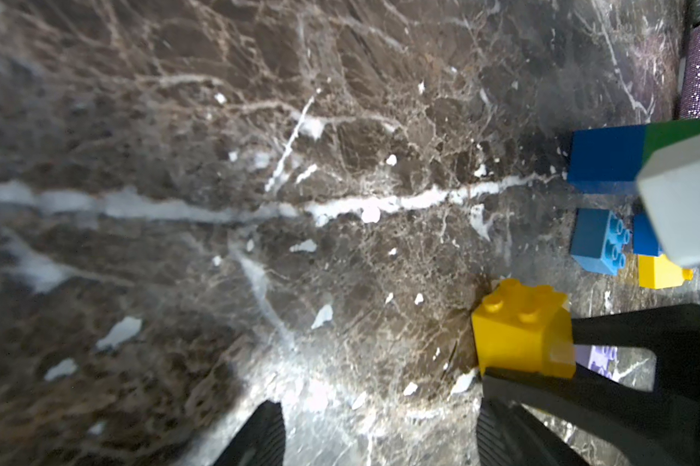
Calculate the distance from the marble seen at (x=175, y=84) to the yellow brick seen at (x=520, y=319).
14.7 cm
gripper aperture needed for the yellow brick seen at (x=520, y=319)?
4.3 cm
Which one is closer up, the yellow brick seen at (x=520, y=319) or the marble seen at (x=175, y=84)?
the marble
